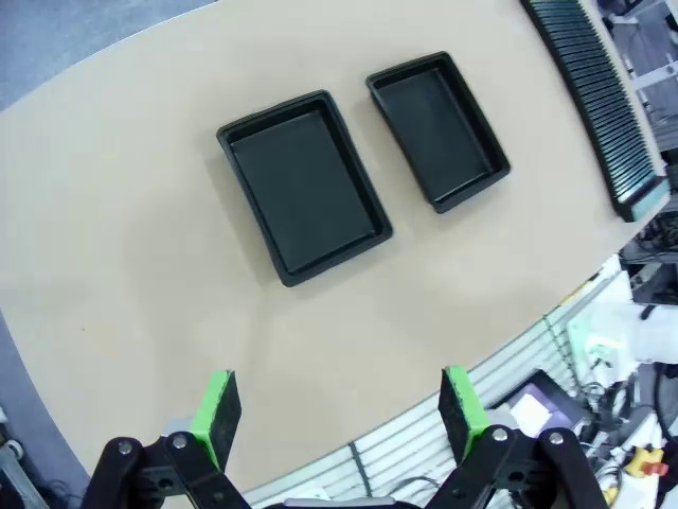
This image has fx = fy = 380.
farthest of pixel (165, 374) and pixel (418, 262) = pixel (418, 262)
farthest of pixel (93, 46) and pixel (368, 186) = pixel (93, 46)
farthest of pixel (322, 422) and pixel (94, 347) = pixel (322, 422)
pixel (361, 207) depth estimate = 45.1 centimetres
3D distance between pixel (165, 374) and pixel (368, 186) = 32.2 centimetres
